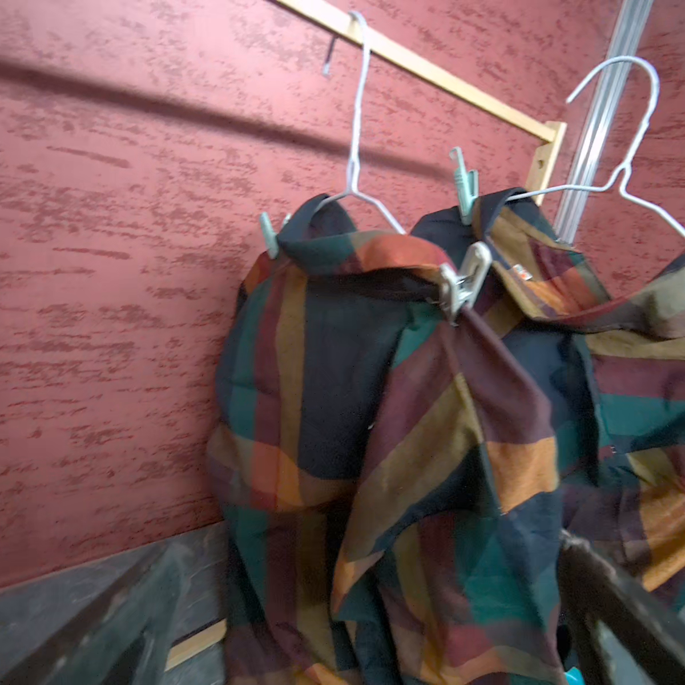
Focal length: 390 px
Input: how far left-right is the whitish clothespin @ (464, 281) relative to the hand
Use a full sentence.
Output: The arm's lateral step to align the jaws with the whitish clothespin @ (464, 281) is 0.049 m right.
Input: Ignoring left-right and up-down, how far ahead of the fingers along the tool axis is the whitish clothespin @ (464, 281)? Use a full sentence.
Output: The fingertips would draw level with the whitish clothespin @ (464, 281) after a forward move of 0.131 m.
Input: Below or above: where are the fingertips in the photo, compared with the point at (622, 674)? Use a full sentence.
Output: The fingertips appear above the point at (622, 674) in the photo.
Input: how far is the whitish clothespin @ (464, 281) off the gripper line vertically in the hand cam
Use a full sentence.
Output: Aligning the fingers with the whitish clothespin @ (464, 281), as seen in the wrist camera, takes a vertical move of 0.022 m up.
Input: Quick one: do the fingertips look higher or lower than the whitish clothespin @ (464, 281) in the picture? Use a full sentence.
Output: In the picture, the fingertips appear lower than the whitish clothespin @ (464, 281).
